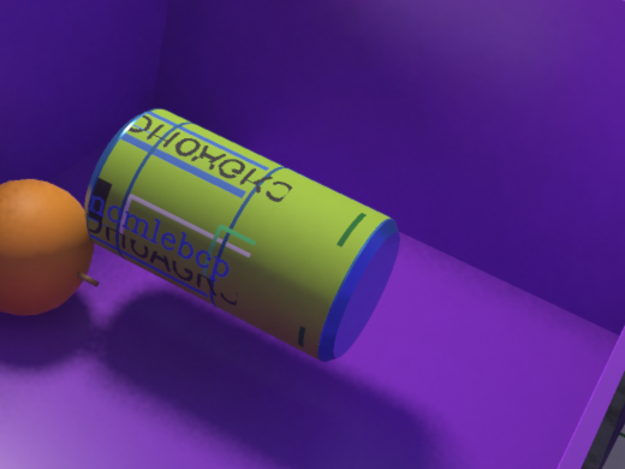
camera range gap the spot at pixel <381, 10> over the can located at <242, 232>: 4.7 inches
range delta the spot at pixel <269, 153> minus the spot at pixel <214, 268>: 7.2 inches
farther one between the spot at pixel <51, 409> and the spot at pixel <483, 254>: The spot at pixel <483, 254>
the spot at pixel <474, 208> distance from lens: 24.6 inches
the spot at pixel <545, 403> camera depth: 22.2 inches
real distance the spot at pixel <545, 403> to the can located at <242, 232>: 7.1 inches
